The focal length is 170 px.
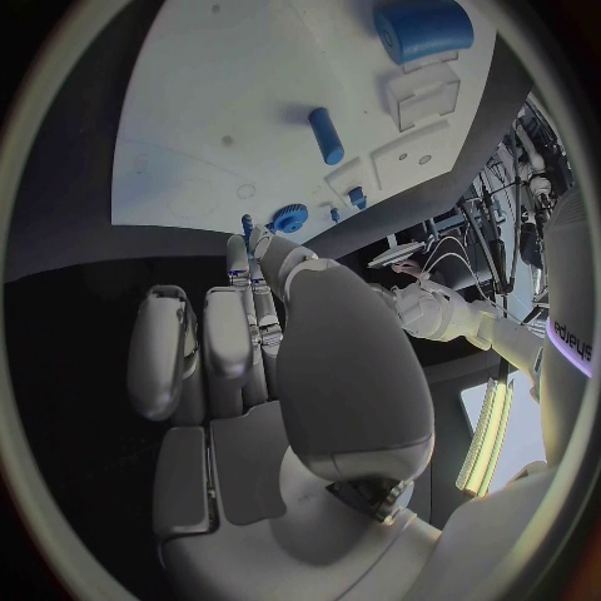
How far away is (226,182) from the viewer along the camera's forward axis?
153 millimetres

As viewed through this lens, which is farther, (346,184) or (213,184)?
(346,184)

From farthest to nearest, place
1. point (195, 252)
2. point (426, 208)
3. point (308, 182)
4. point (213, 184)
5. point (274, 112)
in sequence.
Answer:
point (426, 208), point (195, 252), point (308, 182), point (213, 184), point (274, 112)

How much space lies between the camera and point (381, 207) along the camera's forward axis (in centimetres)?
34.5

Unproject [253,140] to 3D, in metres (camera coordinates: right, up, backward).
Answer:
(-0.036, 0.109, -0.118)

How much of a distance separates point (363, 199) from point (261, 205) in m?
0.159

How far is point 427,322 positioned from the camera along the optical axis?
0.279 metres

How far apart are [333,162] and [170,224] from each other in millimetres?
197

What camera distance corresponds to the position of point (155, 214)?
0.143 metres

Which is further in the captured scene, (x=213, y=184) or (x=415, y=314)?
(x=415, y=314)

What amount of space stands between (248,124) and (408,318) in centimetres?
34.5

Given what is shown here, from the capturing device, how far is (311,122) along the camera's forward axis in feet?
0.341

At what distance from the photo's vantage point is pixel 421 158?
0.572 ft

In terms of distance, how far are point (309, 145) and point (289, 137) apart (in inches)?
1.03

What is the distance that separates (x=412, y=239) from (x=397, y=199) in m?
1.443

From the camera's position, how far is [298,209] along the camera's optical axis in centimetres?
24.7

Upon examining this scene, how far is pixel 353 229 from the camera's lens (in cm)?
46.6

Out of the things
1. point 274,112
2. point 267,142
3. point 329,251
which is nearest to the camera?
point 274,112

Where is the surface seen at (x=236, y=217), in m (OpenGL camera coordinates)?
(-0.085, 0.094, -0.221)

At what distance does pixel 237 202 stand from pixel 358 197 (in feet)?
0.583

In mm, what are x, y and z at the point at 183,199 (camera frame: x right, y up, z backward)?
(-122, 87, -148)

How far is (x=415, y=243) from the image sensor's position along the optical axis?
1.278 metres
